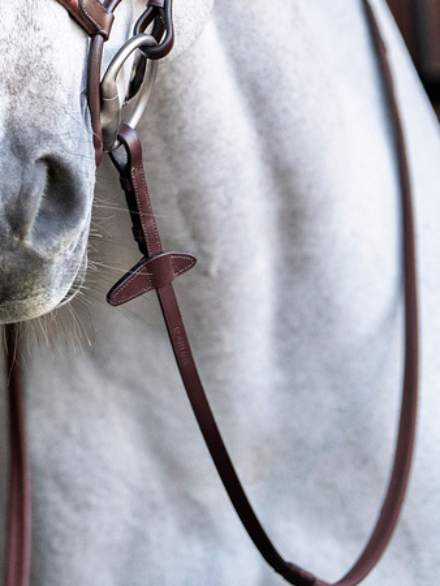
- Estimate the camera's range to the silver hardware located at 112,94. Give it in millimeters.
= 762
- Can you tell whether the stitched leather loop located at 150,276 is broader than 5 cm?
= No.
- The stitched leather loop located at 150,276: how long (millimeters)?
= 67
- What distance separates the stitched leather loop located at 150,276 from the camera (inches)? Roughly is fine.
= 33
